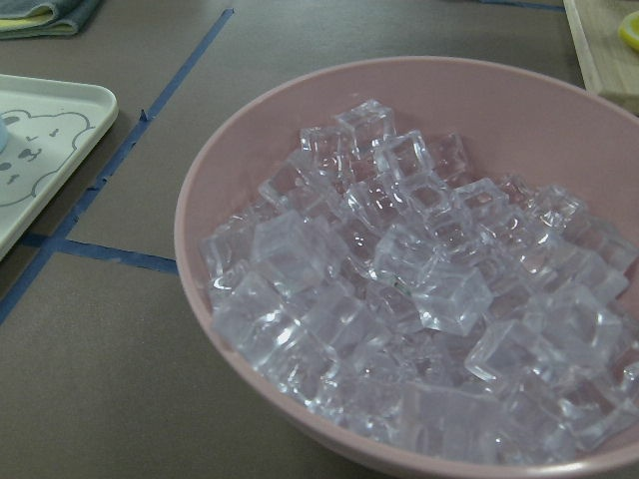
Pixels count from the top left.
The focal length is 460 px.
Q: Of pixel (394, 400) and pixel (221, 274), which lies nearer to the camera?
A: Pixel (394, 400).
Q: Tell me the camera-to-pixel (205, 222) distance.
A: Around 195mm.
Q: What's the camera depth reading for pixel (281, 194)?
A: Around 232mm.
